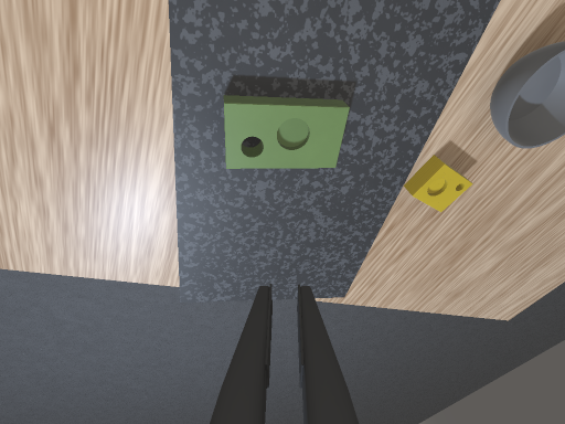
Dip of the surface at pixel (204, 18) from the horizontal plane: 0°
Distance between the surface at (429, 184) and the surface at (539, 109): 15.6 centimeters
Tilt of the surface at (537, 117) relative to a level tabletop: 62°
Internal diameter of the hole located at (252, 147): 2.4 centimeters
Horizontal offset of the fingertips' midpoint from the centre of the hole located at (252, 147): 2.6 centimeters
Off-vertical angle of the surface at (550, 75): 90°
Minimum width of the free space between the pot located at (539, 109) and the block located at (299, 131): 17.0 centimeters
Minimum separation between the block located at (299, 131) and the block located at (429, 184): 12.6 centimeters
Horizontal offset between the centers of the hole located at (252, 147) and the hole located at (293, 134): 4.5 centimeters
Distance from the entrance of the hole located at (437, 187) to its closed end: 0.6 centimeters
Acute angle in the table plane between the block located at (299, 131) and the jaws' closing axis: 5°
